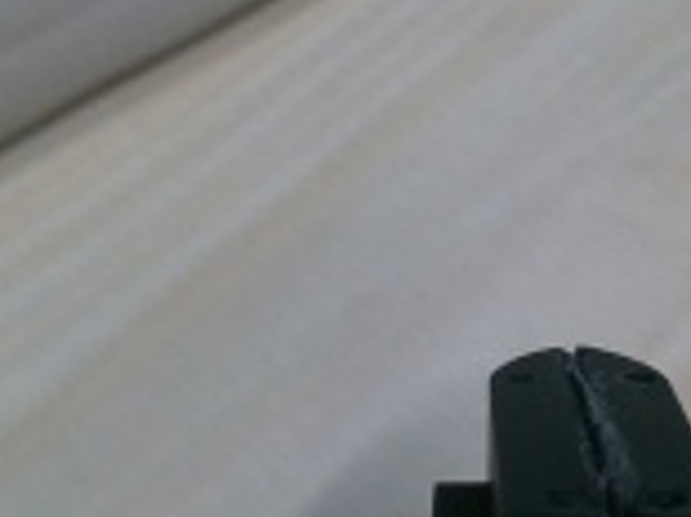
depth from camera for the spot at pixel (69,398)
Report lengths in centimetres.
about 14.2 centimetres

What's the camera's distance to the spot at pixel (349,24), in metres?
about 0.178 metres

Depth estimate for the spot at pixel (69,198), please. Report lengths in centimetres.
about 16.1 centimetres

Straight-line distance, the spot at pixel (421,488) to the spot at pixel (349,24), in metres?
about 0.087 metres

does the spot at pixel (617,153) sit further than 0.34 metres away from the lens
no

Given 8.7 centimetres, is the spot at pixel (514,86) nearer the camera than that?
no

